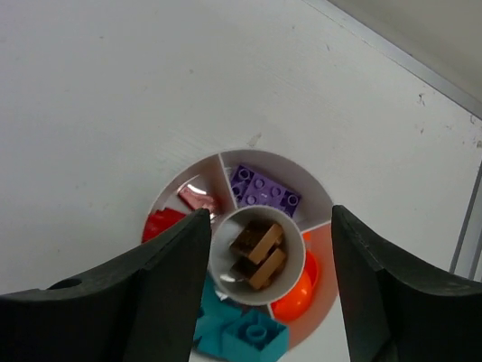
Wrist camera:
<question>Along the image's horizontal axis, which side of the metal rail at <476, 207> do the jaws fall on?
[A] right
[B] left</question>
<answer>B</answer>
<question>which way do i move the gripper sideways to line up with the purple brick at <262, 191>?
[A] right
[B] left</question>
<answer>B</answer>
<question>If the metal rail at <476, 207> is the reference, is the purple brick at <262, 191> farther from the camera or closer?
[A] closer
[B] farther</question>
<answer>A</answer>
